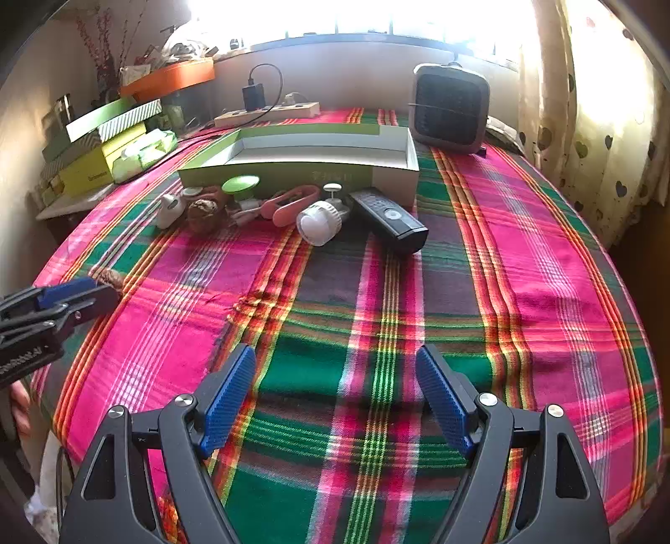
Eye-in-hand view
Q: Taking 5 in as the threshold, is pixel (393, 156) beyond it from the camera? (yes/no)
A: yes
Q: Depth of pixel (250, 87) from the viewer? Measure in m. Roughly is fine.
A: In this image, the depth of pixel (250, 87) is roughly 0.45 m.
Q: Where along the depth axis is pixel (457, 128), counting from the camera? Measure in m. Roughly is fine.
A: The range from the camera to pixel (457, 128) is 0.29 m.
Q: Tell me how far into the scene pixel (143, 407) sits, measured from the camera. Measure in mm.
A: Measured from the camera, pixel (143, 407) is 99 mm away.
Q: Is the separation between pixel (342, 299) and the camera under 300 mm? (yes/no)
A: yes
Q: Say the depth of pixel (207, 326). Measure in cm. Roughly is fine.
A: From where the picture was taken, pixel (207, 326) is about 14 cm away.
